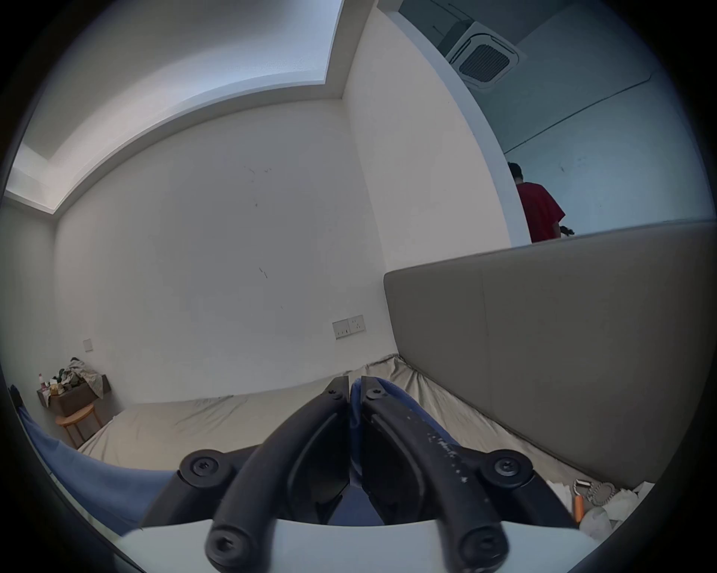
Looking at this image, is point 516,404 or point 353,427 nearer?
point 353,427

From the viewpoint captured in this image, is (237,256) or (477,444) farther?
(237,256)

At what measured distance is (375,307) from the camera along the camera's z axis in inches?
47.34

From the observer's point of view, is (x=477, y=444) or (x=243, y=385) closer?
(x=477, y=444)

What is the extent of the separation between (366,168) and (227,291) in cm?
106.9

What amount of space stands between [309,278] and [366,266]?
32.6 centimetres

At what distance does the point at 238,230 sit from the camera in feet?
3.405

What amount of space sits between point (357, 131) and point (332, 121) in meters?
0.235

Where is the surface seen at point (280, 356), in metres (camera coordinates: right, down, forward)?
(-0.433, 0.382, 1.081)

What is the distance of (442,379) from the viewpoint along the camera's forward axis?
74.0 centimetres

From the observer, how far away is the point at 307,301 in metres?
1.122

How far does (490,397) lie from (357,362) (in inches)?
31.69

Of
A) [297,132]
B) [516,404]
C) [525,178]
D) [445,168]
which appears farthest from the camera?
[525,178]

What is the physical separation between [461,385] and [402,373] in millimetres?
399

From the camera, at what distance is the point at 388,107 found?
71.9cm

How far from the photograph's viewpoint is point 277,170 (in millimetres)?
1083

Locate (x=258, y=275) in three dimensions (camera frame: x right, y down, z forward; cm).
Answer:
(-54.2, -6.2, 106.4)

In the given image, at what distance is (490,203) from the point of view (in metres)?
0.447

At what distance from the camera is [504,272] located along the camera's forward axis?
386mm

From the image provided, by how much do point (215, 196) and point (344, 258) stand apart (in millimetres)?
876

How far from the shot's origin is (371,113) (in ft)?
2.862

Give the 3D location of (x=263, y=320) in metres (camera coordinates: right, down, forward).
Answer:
(-0.515, 0.181, 1.066)

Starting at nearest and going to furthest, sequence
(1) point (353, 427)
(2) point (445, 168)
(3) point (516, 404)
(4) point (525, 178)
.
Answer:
(1) point (353, 427) → (3) point (516, 404) → (2) point (445, 168) → (4) point (525, 178)
